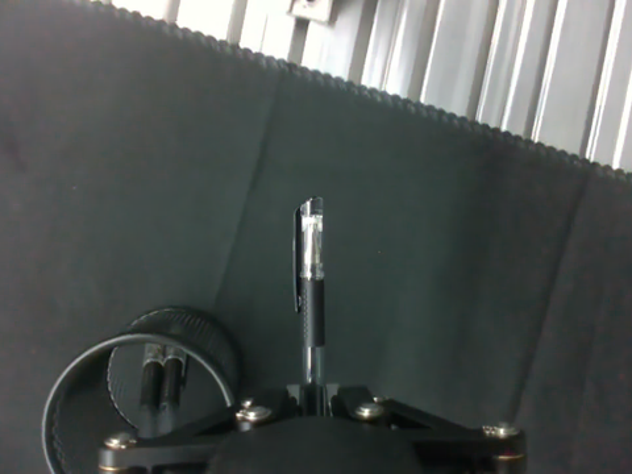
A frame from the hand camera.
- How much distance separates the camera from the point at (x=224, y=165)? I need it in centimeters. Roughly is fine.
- 37 centimeters
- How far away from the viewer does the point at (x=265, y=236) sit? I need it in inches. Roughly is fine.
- 15 inches
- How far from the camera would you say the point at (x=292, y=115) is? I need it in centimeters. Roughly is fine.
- 37 centimeters
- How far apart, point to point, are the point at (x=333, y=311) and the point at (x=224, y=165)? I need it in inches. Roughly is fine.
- 5 inches
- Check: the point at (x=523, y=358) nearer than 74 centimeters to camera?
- yes
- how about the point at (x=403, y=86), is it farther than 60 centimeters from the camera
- no
